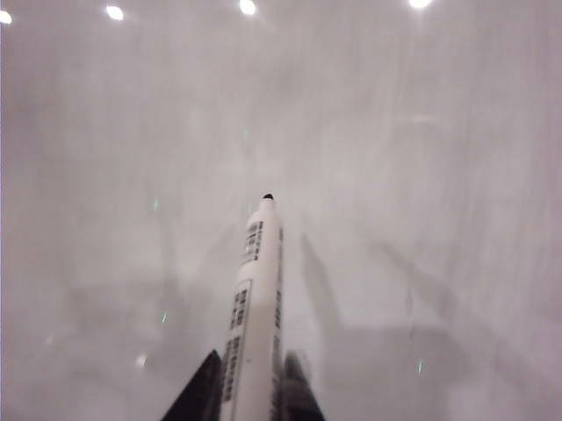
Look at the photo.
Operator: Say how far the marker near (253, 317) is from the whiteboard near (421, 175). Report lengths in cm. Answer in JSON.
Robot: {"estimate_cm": 14.4}
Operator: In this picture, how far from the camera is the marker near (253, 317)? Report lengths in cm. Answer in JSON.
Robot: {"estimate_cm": 10.5}
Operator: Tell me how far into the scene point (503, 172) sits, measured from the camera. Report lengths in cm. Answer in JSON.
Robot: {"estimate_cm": 20.2}
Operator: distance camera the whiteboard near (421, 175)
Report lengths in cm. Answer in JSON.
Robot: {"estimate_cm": 21.4}
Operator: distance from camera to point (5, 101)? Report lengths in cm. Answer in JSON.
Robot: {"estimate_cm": 29.3}
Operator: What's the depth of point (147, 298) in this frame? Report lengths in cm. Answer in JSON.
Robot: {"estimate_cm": 28.5}
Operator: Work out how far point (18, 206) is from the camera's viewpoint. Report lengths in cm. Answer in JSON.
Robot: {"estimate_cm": 30.8}
